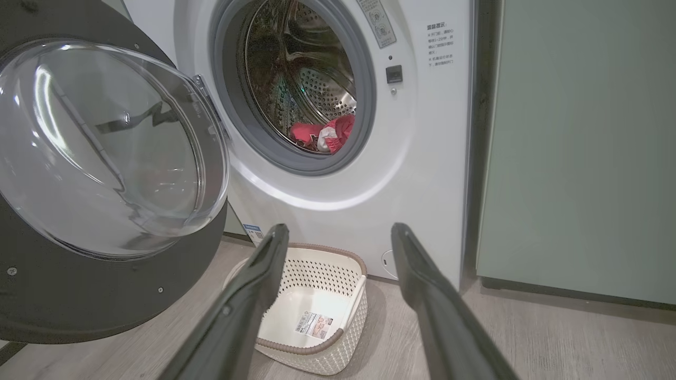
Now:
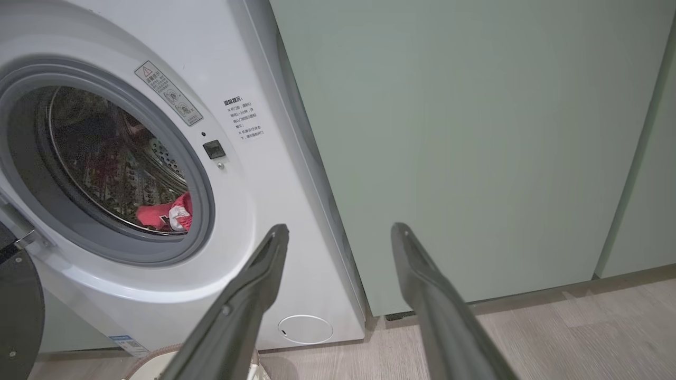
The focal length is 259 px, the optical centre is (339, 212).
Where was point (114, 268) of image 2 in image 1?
[268, 168]
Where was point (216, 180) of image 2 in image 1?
[382, 106]
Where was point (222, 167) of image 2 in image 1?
[394, 92]
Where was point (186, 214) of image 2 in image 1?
[334, 136]
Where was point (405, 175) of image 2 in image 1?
[583, 135]
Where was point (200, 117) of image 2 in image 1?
[394, 40]
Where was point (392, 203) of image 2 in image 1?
[553, 163]
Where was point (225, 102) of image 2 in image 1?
[428, 27]
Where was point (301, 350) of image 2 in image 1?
[392, 284]
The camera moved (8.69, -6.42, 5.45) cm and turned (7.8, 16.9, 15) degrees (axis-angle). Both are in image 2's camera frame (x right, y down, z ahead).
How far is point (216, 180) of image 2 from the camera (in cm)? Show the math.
In image 1: (382, 106)
Lens distortion: small
Corrected for the turn = (382, 106) rotated by (-7.8, -16.9, -15) degrees = (282, 147)
Parallax in x = 282 - 216 = 66 px
Pixels from centre = 282 - 339 = -57 px
Depth = (focal length * move right - pixels from centre * move ahead) / parallax = (259 * 8.69 - (-57) * 5.45) / 66 = (2250.71 - (-310.65)) / 66 = 2561.36 / 66 = 38.8 cm
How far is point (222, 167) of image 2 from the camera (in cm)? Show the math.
In image 1: (394, 92)
Lens distortion: small
Corrected for the turn = (394, 92) rotated by (-7.8, -16.9, -15) degrees = (290, 133)
Parallax in x = 290 - 222 = 68 px
Pixels from centre = 290 - 339 = -49 px
Depth = (focal length * move right - pixels from centre * move ahead) / parallax = (259 * 8.69 - (-49) * 5.45) / 68 = (2250.71 - (-267.05)) / 68 = 2517.76 / 68 = 37.0 cm
